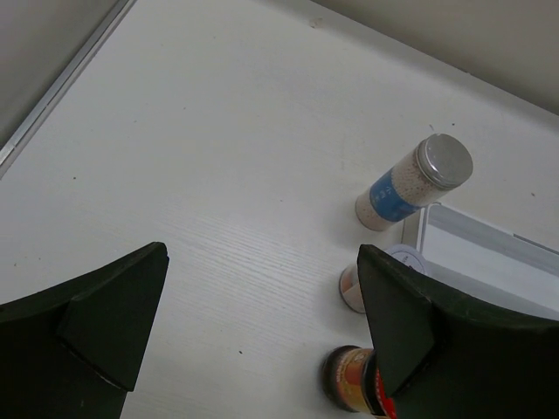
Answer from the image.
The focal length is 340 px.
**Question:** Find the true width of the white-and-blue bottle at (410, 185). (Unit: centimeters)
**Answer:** 5.7 cm

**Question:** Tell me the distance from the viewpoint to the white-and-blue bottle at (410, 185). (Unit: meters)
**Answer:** 0.362 m

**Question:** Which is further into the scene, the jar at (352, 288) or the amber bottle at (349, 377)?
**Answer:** the jar

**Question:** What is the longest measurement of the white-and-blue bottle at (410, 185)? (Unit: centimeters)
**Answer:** 15.5 cm

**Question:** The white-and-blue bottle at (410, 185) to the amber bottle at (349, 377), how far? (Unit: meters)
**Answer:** 0.201 m

